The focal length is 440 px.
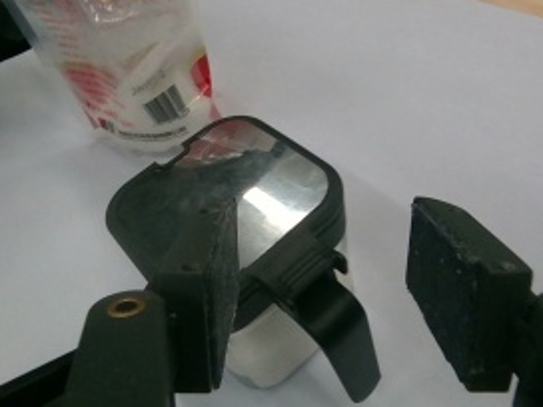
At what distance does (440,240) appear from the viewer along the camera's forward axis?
8.3 cm

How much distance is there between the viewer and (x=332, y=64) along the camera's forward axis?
1.139 ft

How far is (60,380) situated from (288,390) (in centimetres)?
14.4

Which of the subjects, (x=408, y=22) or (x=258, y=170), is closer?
(x=258, y=170)

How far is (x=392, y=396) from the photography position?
18.0cm

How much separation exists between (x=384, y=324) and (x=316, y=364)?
0.121 ft

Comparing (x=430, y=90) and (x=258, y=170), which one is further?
(x=430, y=90)

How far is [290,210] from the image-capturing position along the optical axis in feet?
0.488

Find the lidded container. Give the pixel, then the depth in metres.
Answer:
[252,220], 0.151 metres

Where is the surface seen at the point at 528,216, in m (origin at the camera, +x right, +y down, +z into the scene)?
(0.134, 0.007, 0.219)

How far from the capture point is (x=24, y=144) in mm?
371

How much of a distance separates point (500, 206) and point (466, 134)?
60mm

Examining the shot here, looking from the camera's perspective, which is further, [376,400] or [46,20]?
[46,20]

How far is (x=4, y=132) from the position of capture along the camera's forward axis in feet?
1.280

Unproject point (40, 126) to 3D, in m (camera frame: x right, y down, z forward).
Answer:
(-0.197, -0.066, 0.381)

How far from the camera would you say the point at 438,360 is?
185 mm

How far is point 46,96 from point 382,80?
304 mm

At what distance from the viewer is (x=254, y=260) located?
0.140 meters
